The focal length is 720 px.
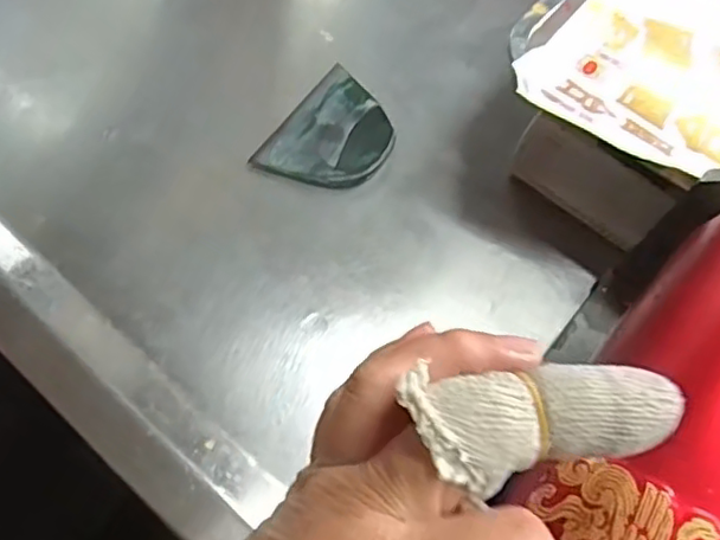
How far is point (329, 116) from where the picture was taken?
0.403 m

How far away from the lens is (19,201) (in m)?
0.685

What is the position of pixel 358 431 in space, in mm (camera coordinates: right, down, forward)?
(-1, 42, 188)

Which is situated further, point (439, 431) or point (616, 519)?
point (616, 519)

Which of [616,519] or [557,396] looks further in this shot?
[616,519]

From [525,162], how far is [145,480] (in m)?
0.246

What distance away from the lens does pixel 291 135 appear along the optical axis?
39.7 centimetres

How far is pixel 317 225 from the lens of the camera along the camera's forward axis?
37.5cm

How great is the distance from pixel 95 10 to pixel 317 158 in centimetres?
38.4

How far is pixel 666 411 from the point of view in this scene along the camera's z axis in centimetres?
17.6

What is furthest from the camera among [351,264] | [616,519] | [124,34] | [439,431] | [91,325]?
[124,34]

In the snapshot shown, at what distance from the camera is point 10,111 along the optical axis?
2.074ft

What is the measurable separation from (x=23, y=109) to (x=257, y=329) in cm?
43.3

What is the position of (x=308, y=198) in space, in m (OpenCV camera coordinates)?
(-0.028, -0.038, 0.381)

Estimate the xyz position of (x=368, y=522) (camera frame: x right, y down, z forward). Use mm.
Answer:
(2, 58, 165)

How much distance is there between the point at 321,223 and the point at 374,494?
22.0 cm

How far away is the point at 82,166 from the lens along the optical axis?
710 millimetres

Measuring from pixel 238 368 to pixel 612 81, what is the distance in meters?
0.241

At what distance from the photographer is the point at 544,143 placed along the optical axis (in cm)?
37.6

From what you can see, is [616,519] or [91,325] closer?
[616,519]

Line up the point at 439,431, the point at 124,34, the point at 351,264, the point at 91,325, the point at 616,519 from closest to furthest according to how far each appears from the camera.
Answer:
the point at 439,431
the point at 616,519
the point at 91,325
the point at 351,264
the point at 124,34

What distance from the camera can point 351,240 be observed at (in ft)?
1.230

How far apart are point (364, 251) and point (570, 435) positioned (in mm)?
213
